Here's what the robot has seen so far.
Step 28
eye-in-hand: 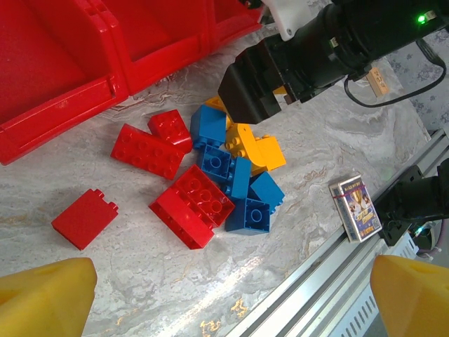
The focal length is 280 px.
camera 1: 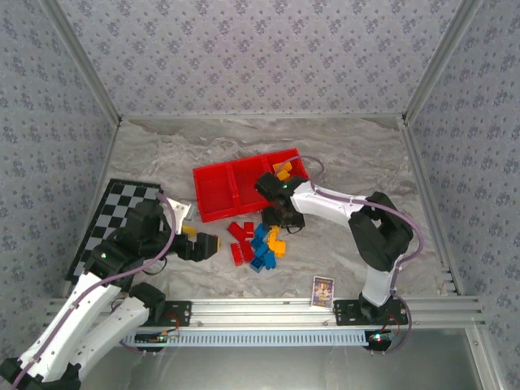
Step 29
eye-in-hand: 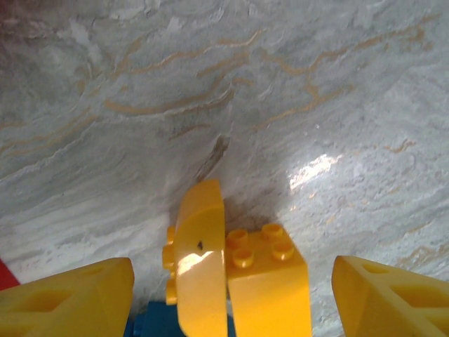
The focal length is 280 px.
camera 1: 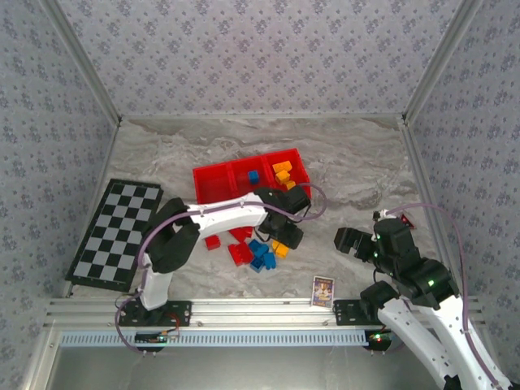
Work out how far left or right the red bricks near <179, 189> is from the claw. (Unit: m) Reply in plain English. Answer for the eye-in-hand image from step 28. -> Just about 0.051 m to the left.
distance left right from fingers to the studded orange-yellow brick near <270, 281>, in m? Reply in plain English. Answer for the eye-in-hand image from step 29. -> Estimate: 0.015 m to the right.
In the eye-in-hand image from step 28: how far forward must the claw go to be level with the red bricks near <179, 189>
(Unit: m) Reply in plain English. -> Approx. 0.167 m.
